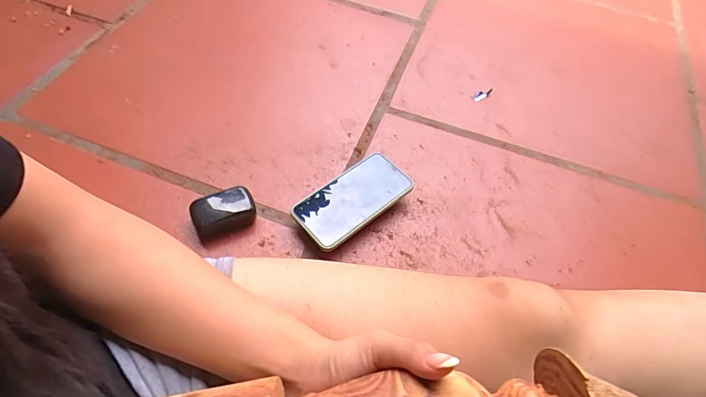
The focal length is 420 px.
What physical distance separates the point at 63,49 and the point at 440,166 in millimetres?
659

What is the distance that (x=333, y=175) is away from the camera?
593mm

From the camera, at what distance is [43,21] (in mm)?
739

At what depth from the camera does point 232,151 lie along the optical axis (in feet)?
1.946

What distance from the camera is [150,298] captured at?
28.3 cm

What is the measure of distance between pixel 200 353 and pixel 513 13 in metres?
0.855

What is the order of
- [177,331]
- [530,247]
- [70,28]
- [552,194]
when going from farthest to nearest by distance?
[70,28] → [552,194] → [530,247] → [177,331]

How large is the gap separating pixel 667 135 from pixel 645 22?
40.5 cm

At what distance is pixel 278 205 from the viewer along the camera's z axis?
1.814ft

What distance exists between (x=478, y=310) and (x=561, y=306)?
6.9 centimetres

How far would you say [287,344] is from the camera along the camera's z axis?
0.282 metres

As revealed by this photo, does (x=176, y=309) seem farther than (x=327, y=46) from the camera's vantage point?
No

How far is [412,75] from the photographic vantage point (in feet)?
2.412

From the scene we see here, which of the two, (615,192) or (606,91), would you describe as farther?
(606,91)

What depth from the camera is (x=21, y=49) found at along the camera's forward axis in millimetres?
697

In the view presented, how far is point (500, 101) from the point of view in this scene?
2.405 ft

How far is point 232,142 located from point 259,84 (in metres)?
0.136

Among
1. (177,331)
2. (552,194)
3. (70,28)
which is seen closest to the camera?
(177,331)

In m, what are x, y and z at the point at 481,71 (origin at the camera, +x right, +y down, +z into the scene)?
(0.232, -0.231, 0.753)

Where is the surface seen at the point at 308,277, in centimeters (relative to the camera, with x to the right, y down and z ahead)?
(-3.6, 6.5, 34.0)

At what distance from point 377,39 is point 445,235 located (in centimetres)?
41.6

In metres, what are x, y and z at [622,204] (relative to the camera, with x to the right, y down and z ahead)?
(0.396, 0.009, 0.611)

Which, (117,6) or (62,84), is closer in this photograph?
(62,84)
